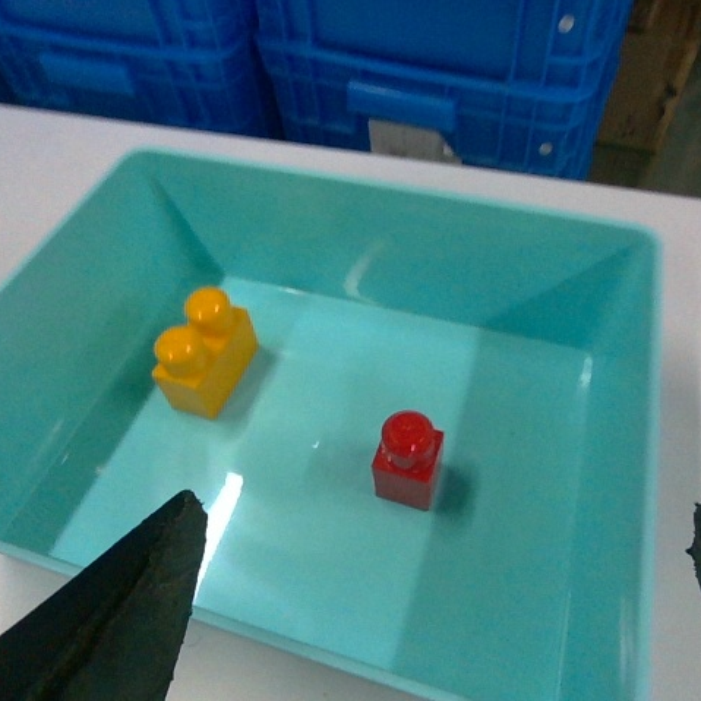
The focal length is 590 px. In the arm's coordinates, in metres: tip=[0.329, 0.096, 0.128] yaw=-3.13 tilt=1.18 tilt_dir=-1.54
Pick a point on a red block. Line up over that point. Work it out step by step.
Red block: pixel (407, 460)
Spot straight below the gripper: (423, 693)
Offset right in the image: about -0.007 m
Offset up in the image: about 0.093 m
Image right, in the arm's axes = (cos(yaw), sin(yaw)) = (cos(-3.13), sin(-3.13)) = (-1.000, -0.012)
Image up, in the arm's axes = (-sin(yaw), cos(yaw)) = (0.012, -1.000)
Move = offset right * image right + offset up * image up = -0.007 * (-1.000, -0.012) + 0.093 * (0.012, -1.000) = (0.008, -0.093) m
Target = tip + move = (0.329, 0.096) + (0.008, -0.093) = (0.337, 0.003) m
Length of the move = sqrt(0.008^2 + (-0.093)^2) = 0.093 m
Lined up already (within 0.02 m)? 0.093 >= 0.02, so no
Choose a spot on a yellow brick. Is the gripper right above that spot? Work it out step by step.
Yellow brick: pixel (204, 354)
Spot straight below the gripper: (423, 693)
Offset right in the image: about -0.121 m
Offset up in the image: about 0.159 m
Image right, in the arm's axes = (cos(yaw), sin(yaw)) = (cos(-3.13), sin(-3.13)) = (-1.000, -0.012)
Image up, in the arm's axes = (-sin(yaw), cos(yaw)) = (0.012, -1.000)
Move = offset right * image right + offset up * image up = -0.121 * (-1.000, -0.012) + 0.159 * (0.012, -1.000) = (0.123, -0.158) m
Target = tip + move = (0.329, 0.096) + (0.123, -0.158) = (0.452, -0.062) m
Length of the move = sqrt(0.123^2 + (-0.158)^2) = 0.200 m
Lined up (within 0.02 m)? 0.200 >= 0.02, so no
